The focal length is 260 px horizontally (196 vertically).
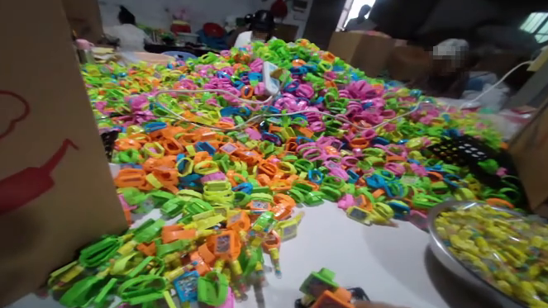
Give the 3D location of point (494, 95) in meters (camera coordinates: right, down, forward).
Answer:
(2.344, -0.804, 3.071)

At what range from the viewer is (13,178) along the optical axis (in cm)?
24.6

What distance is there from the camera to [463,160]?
88.2 cm

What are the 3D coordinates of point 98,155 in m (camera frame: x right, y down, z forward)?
(-0.223, 0.003, 0.315)

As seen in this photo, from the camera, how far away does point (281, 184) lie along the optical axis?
671 millimetres

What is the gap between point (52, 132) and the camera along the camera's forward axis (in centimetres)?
25.7

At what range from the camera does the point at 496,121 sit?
1.25m

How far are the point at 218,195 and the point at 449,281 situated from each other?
0.49 m

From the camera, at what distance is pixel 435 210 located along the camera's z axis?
0.57 metres

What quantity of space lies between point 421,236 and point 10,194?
72.3 cm

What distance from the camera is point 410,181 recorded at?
0.73 metres

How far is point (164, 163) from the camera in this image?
24.10 inches

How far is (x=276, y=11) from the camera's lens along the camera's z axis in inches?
251.73

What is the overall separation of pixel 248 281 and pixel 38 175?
1.133 feet

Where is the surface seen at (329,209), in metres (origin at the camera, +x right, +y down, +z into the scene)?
(0.136, 0.184, 0.636)
